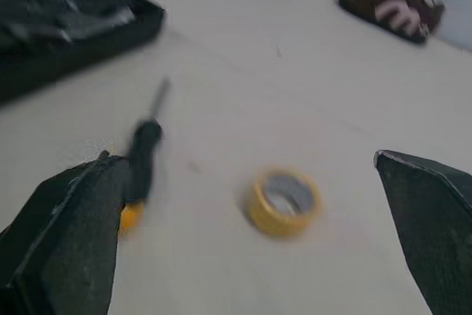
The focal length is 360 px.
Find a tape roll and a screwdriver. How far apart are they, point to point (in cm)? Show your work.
Tape roll: at (286, 200), depth ≈ 21.2 cm
Screwdriver: at (146, 139), depth ≈ 21.5 cm
Gap across the image ≈ 9.2 cm
Depth gap = 21.5 - 21.2 = 0.3 cm
Distance = sqrt(gap across the image^2 + depth gap^2) = sqrt(9.2^2 + 0.3^2) = 9.2 cm
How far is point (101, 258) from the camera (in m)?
0.076
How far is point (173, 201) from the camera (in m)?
0.199
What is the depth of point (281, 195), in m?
0.213
